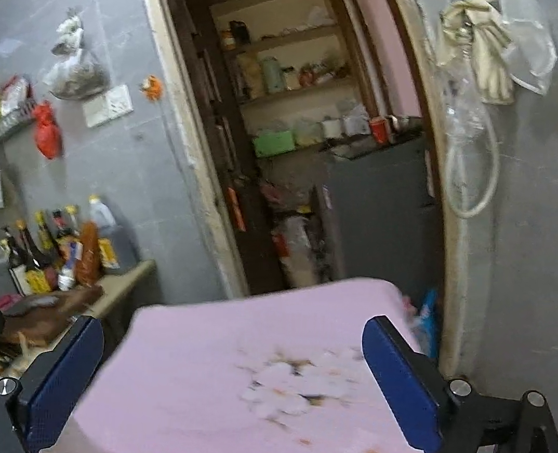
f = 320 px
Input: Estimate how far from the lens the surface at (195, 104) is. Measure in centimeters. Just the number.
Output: 84.9
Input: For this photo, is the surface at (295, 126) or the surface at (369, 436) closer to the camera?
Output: surface at (369, 436)
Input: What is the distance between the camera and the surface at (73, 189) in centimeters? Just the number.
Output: 89.4
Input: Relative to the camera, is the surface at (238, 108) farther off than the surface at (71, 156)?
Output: Yes.
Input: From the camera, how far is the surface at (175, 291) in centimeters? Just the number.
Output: 97.7
